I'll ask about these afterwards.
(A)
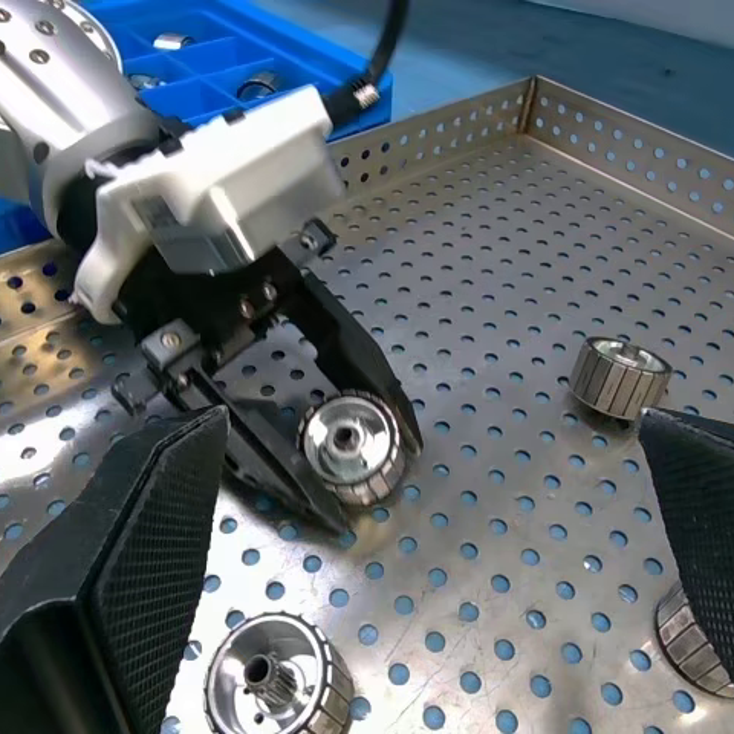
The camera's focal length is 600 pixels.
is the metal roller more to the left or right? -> right
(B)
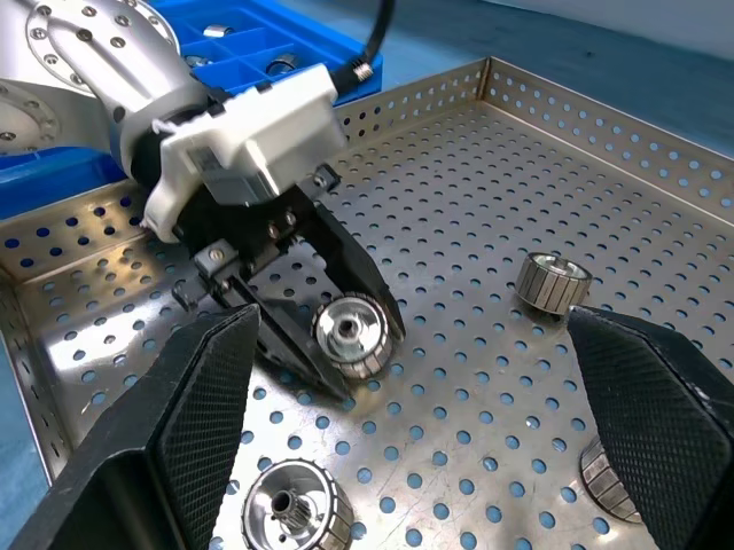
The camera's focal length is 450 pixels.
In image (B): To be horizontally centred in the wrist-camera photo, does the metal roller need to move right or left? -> left
